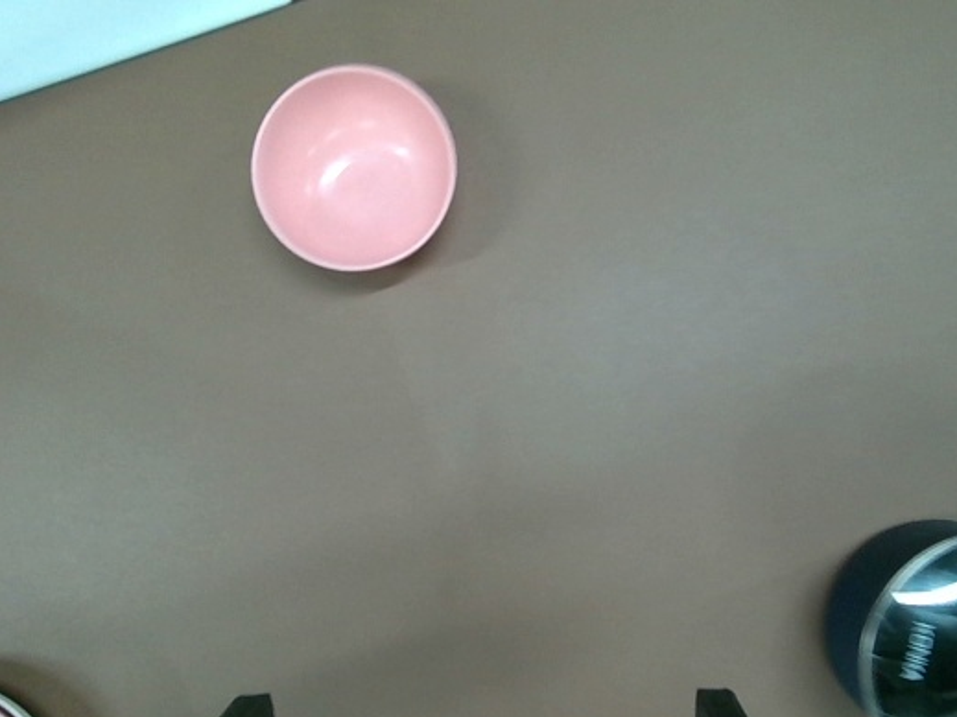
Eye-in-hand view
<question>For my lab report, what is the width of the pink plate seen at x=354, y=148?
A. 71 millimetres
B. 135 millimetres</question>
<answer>B</answer>
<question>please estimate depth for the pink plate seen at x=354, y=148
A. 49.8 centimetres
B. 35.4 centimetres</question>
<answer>A</answer>
